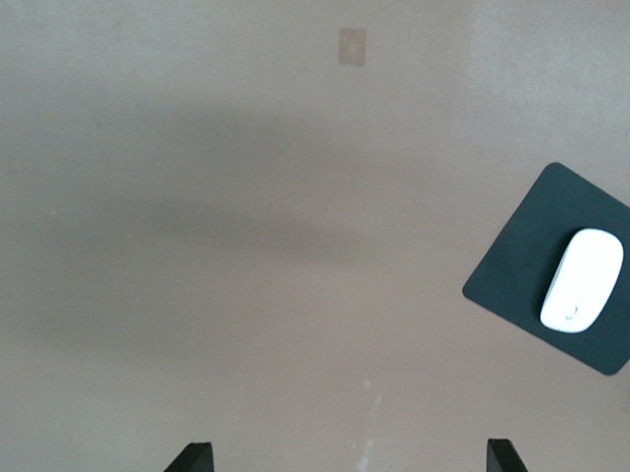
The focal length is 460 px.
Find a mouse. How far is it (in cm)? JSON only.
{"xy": [582, 280], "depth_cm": 45.7}
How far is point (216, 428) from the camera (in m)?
0.56
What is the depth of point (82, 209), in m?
0.47
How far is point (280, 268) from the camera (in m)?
0.48
